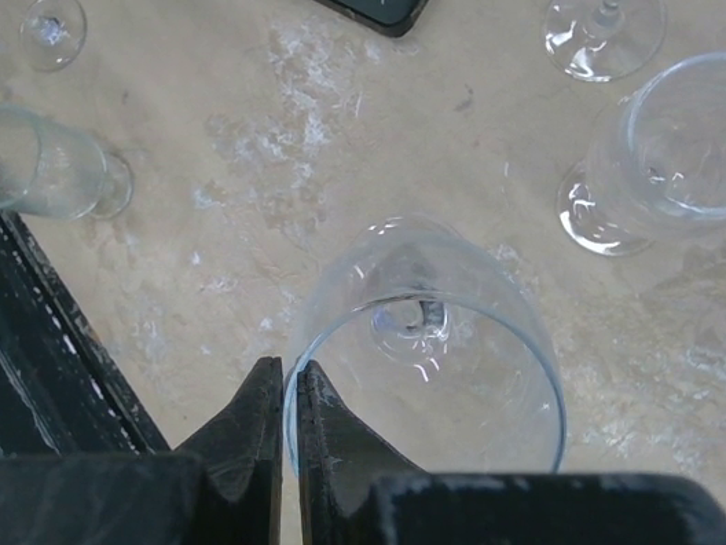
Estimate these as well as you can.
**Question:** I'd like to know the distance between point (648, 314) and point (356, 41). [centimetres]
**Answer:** 27.1 centimetres

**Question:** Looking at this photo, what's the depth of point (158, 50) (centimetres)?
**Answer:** 46.9 centimetres

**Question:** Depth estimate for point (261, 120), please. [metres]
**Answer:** 0.449 metres

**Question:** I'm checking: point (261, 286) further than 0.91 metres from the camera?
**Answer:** no

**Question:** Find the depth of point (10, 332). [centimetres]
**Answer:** 48.9 centimetres

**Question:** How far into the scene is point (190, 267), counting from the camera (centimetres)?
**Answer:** 45.6 centimetres

